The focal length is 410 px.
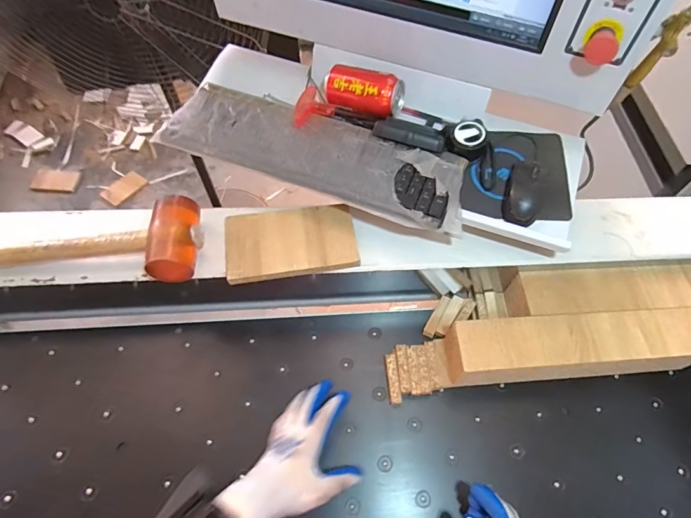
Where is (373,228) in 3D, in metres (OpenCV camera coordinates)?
(0.046, -0.045, 0.626)

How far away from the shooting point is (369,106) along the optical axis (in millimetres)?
631

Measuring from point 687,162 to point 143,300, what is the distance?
3.363ft

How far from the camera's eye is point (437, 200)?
1.833 ft

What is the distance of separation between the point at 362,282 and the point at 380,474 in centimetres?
30.3

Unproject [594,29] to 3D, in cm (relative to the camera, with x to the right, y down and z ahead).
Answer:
(32.2, -29.5, 51.1)

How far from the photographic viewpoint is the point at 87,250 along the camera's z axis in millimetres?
587

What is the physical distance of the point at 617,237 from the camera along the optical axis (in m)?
0.62

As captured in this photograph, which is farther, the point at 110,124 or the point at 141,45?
the point at 110,124

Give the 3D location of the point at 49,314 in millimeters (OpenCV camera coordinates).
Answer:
(-474, 93, 722)

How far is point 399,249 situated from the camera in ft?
2.02

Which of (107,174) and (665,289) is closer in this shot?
(665,289)

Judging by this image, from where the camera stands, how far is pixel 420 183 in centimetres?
58.3

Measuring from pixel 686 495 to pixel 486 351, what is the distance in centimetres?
36.0

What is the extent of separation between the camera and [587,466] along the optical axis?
56.0cm

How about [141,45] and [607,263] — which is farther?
[141,45]

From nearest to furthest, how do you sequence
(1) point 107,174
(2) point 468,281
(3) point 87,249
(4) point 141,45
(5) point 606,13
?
(5) point 606,13 < (3) point 87,249 < (2) point 468,281 < (4) point 141,45 < (1) point 107,174

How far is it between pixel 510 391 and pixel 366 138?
454 mm

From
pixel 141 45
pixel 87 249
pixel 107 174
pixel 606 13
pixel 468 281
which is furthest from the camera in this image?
pixel 107 174

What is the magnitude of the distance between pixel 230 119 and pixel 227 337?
1.109 ft

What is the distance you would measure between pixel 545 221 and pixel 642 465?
0.39 meters

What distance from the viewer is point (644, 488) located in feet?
1.77

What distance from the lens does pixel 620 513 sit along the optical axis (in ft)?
1.72
